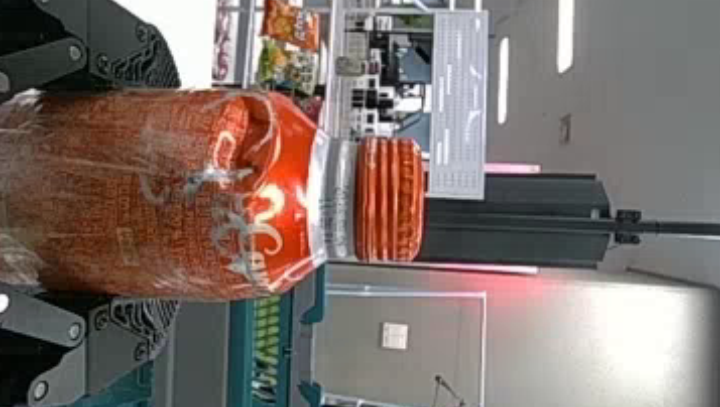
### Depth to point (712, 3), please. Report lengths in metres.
Somewhere near 2.296 metres.

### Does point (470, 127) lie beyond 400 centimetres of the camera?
no

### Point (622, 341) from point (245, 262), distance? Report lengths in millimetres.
Estimated: 2529 millimetres.

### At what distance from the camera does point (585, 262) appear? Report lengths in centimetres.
The depth is 158.4 centimetres.

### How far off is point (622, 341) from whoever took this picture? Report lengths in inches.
85.9 inches from the camera.

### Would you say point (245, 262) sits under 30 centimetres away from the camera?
yes

